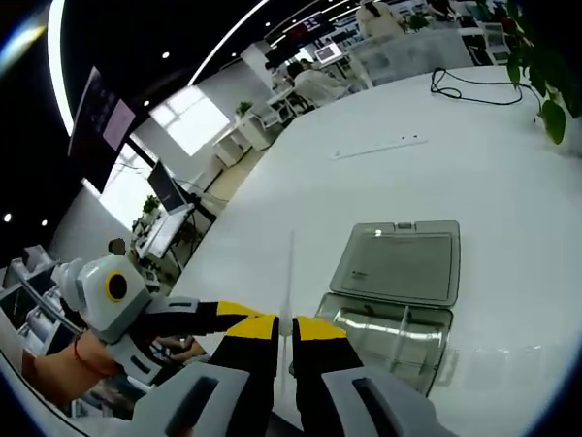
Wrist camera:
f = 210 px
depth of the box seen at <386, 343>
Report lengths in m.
0.190 meters
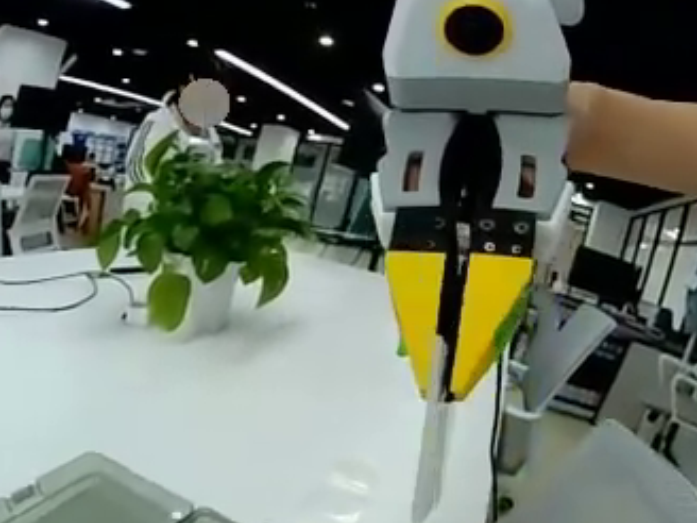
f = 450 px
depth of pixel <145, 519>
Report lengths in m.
0.244 meters
